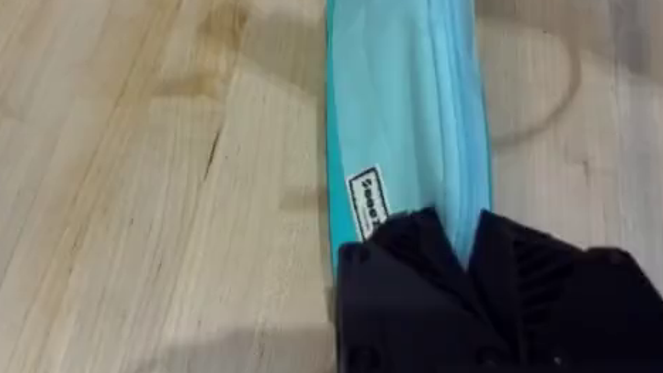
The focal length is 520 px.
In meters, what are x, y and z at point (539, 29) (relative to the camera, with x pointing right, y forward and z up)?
(0.131, 0.326, 0.099)

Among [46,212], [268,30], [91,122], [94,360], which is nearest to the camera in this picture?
[94,360]

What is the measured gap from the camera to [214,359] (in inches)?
9.99

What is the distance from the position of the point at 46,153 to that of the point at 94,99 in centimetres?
4.2

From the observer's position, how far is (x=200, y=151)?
0.297 meters

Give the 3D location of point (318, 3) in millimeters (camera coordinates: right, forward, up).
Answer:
(-9, 336, 119)

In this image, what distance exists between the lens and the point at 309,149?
0.296 m

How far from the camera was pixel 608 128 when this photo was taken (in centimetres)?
30.0

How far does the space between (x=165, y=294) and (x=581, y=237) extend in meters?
0.221

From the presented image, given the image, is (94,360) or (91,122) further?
(91,122)

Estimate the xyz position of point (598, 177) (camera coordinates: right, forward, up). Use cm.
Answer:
(14.9, 28.8, 0.5)

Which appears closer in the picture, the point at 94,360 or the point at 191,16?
the point at 94,360

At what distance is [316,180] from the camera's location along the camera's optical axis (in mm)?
288

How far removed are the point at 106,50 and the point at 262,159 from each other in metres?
0.128

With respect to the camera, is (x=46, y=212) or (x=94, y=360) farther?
(x=46, y=212)

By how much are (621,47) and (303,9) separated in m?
0.200

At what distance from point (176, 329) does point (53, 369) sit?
0.203ft

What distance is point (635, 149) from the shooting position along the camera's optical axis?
29.4cm

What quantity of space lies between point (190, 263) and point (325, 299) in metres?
0.074

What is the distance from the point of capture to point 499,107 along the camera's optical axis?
1.003 feet

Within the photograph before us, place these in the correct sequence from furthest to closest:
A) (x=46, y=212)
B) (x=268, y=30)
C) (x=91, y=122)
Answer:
(x=268, y=30), (x=91, y=122), (x=46, y=212)

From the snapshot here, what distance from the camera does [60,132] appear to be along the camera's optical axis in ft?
0.994

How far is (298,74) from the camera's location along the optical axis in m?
0.316
